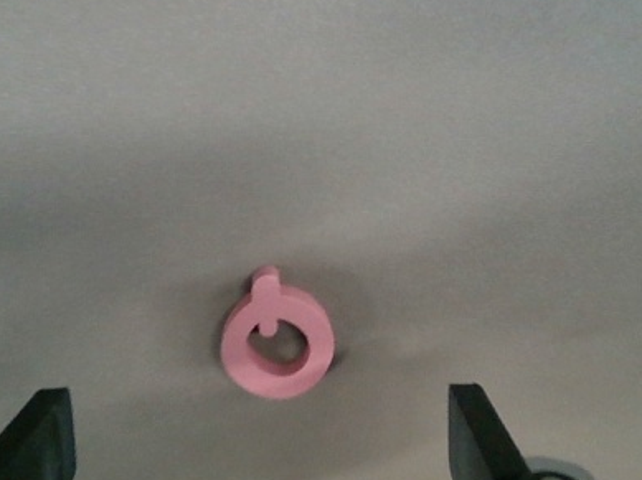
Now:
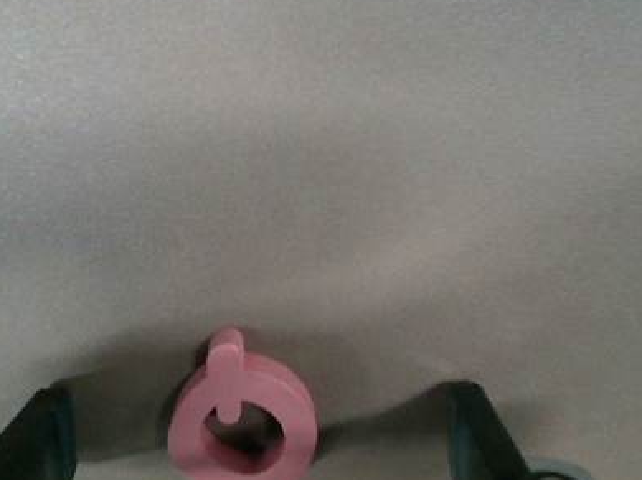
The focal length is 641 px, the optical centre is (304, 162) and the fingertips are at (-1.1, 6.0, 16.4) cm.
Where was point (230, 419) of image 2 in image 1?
[268, 333]
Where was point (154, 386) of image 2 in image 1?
[209, 309]
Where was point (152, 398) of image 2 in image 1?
[208, 318]
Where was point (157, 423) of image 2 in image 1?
[212, 337]
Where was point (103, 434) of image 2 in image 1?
[168, 348]
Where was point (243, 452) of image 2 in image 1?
[278, 357]
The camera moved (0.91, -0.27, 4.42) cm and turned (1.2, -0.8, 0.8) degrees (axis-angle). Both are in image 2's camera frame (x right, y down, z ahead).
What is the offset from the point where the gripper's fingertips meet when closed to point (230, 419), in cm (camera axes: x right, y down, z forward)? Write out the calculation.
Same point in image 1: (268, 333)
Lens distortion: small
Corrected for the turn = (268, 333) rotated by (-1.2, 0.8, -0.8) degrees = (279, 348)
Disparity in y = 348 - 419 = -71 px
Pixels from centre = 348 - 162 = 186 px
Depth = (focal length * move down - pixels from centre * move ahead) / disparity = (641 * (-0.27) - 186 * 4.42) / (-71) = (-173.07 - 822.12) / (-71) = -995.19 / (-71) = 14.0 cm
Right of the camera = (x - centre x) * depth / focal length = (230 - 304) * 14.0 / 641 = -1.6 cm
Down from the camera = (y - centre y) * depth / focal length = (419 - 162) * 14.0 / 641 = 5.6 cm
Offset = (right, down, depth) - fingertips = (-1.6, 5.6, 14.0) - (-1.1, 6.0, 16.4) = (-0.5, -0.4, -2.4) cm
Would closing now pinch that exact spot? yes
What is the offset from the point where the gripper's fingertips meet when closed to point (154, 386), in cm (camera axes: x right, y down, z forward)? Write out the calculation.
Same point in image 1: (209, 309)
Lens distortion: small
Corrected for the turn = (209, 309) rotated by (-1.2, 0.8, -0.8) degrees = (220, 324)
Disparity in x = 220 - 154 = 66 px
Pixels from centre = 220 - 304 = -84 px
Depth = (focal length * move right - pixels from centre * move ahead) / disparity = (641 * 0.91 - (-84) * 4.42) / 66 = (583.31 - (-371.28)) / 66 = 954.59 / 66 = 14.5 cm
Right of the camera = (x - centre x) * depth / focal length = (154 - 304) * 14.5 / 641 = -3.4 cm
Down from the camera = (y - centre y) * depth / focal length = (386 - 162) * 14.5 / 641 = 5.1 cm
Offset = (right, down, depth) - fingertips = (-3.4, 5.1, 14.5) - (-1.1, 6.0, 16.4) = (-2.3, -0.9, -1.9) cm
Would closing now pinch that exact spot? maybe
